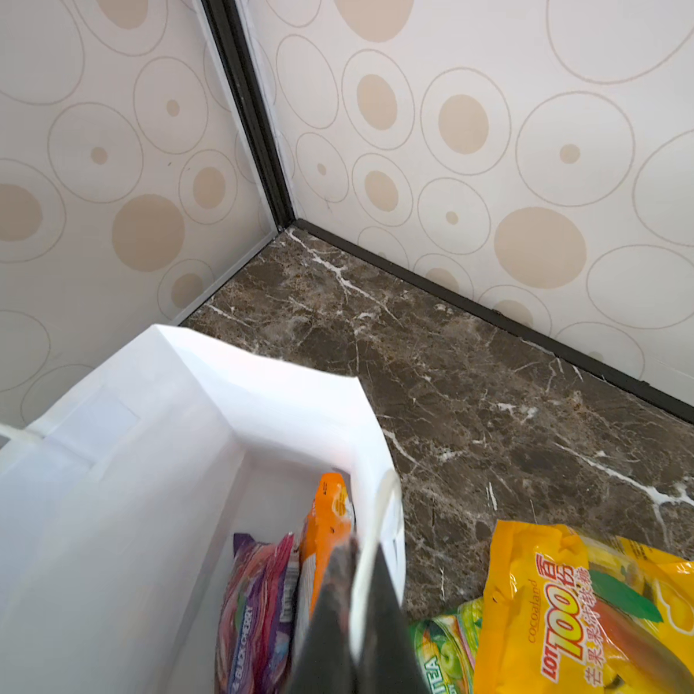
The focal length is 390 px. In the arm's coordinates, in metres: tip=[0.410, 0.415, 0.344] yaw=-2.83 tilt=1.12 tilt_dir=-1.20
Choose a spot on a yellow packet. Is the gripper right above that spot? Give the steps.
Yellow packet: at (602, 615)
Where the gripper would land: (397, 631)
Offset right in the picture ~ 0.151 m
Offset up in the picture ~ 0.005 m
Picture right, in the arm's axes = (cos(yaw), sin(yaw)) = (cos(-2.83), sin(-2.83)) = (-0.952, -0.307)
Picture up, in the arm's axes = (-sin(yaw), cos(yaw)) = (0.307, -0.952)
Move = offset right * picture right + offset up * picture up = 0.151 * (-0.952, -0.307) + 0.005 * (0.307, -0.952) = (-0.142, -0.051) m
Goal = tip + move = (0.410, 0.415) + (-0.142, -0.051) = (0.268, 0.364) m
Distance to move = sqrt((-0.142)**2 + (-0.051)**2) = 0.151 m
Lined up (within 0.02 m)? 0.151 >= 0.02, so no
